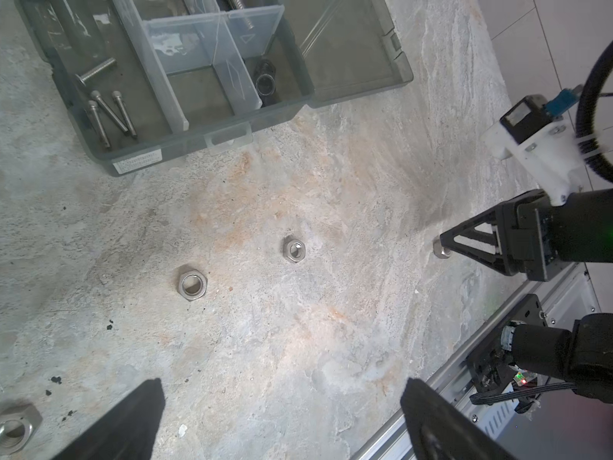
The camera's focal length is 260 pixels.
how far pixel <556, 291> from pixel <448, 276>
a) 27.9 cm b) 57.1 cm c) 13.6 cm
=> a
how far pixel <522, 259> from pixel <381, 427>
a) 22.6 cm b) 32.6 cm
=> a
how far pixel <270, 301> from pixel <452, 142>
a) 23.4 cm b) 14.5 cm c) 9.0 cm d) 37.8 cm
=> d
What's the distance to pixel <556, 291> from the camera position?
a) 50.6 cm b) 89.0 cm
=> a
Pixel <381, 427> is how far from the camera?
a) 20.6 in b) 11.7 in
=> b
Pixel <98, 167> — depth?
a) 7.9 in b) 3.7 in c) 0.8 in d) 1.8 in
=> a
